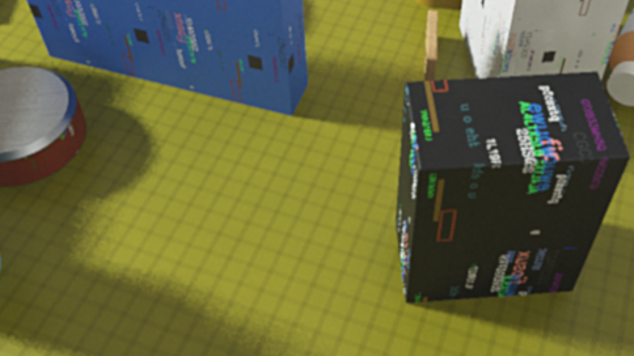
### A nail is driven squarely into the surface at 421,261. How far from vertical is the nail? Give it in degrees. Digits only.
90

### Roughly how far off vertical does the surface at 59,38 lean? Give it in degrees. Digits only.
0

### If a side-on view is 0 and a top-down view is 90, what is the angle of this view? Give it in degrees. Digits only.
53

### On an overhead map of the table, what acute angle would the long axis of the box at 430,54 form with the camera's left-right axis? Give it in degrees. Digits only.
84

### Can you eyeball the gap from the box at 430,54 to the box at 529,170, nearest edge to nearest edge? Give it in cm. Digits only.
12.1

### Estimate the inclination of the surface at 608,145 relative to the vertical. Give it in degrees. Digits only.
90

